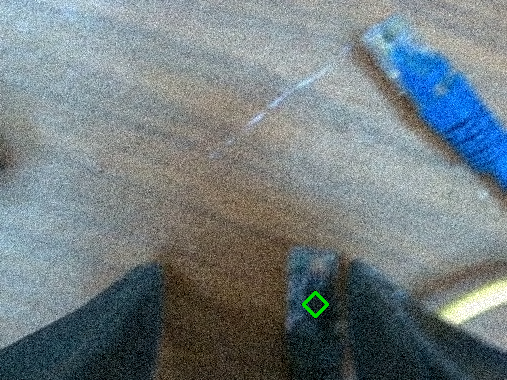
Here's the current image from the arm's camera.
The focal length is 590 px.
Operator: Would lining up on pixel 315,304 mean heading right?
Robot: Yes.
